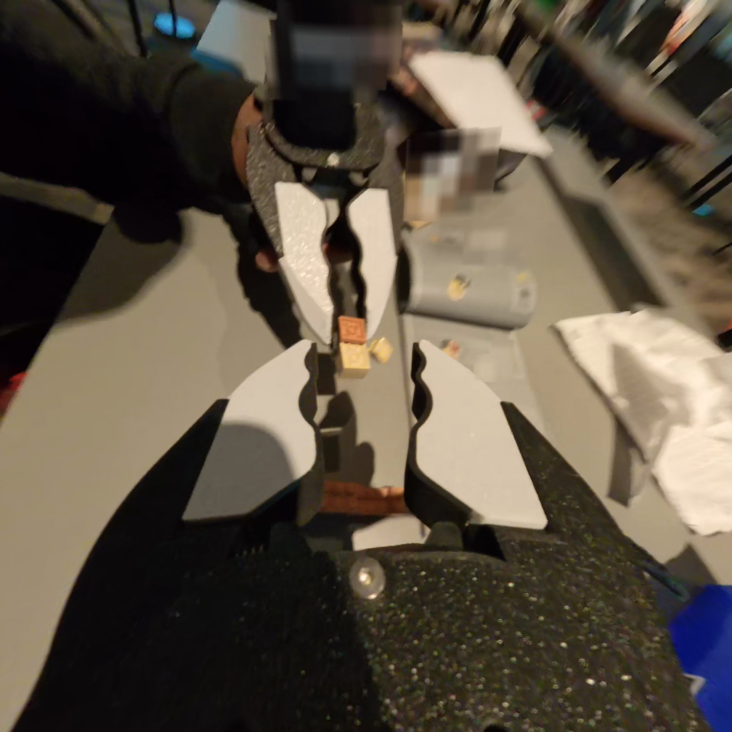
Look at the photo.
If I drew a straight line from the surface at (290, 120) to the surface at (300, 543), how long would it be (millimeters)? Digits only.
201
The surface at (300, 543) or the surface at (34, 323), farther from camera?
surface at (34, 323)
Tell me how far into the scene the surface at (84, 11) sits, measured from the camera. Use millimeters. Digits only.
359
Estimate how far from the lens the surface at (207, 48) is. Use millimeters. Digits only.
409
